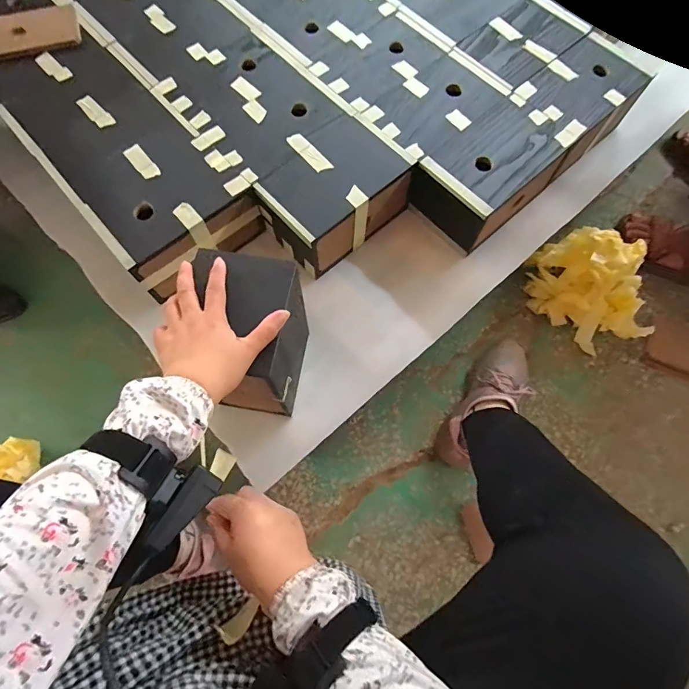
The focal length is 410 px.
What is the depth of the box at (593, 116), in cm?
73.2
